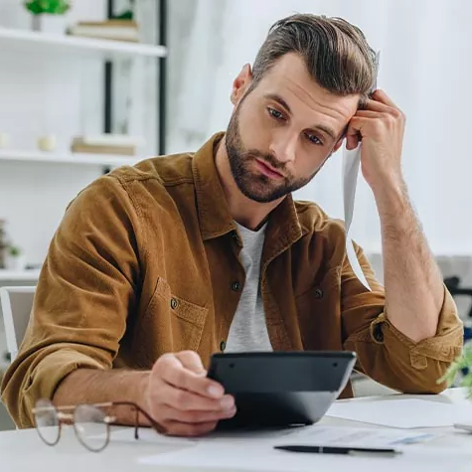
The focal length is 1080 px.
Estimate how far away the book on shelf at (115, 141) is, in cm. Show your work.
Endpoints: (77, 137), (144, 140)
Physical size ≈ 25.6 cm
Size in pixels = √((144 - 77)² + (140 - 137)²) = 67 px
Depth = focal length · physical size / size in pixels = 1080 · 25.6 / 67 = 412.7 cm
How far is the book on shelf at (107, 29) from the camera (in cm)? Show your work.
Endpoints: (68, 27), (138, 32)
Physical size ≈ 27.0 cm
Size in pixels = √((138 - 68)² + (32 - 27)²) = 70 px
Depth = focal length · physical size / size in pixels = 1080 · 27.0 / 70 = 416.6 cm
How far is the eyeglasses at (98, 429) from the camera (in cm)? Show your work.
Endpoints: (35, 427), (164, 429)
Physical size ≈ 13.4 cm
Size in pixels = √((164 - 35)² + (429 - 427)²) = 129 px
Depth = focal length · physical size / size in pixels = 1080 · 13.4 / 129 = 112.2 cm
